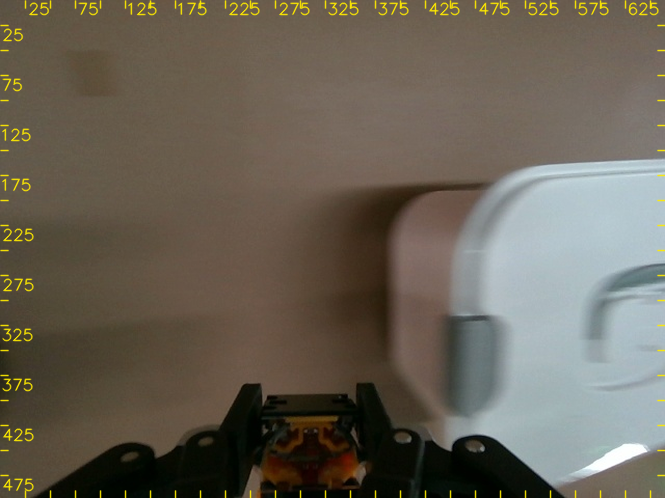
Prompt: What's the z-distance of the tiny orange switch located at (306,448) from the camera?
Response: approximately 5 in

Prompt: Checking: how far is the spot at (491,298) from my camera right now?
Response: approximately 9 in

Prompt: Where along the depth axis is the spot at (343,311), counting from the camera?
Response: approximately 15 in

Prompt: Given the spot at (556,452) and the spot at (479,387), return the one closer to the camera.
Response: the spot at (479,387)

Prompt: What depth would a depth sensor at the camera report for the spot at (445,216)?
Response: approximately 10 in

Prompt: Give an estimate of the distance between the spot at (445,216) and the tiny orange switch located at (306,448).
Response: approximately 7 in

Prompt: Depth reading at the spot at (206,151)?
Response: approximately 12 in

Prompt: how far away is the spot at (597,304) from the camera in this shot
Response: approximately 11 in

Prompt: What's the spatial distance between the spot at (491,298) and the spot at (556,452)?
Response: approximately 6 in

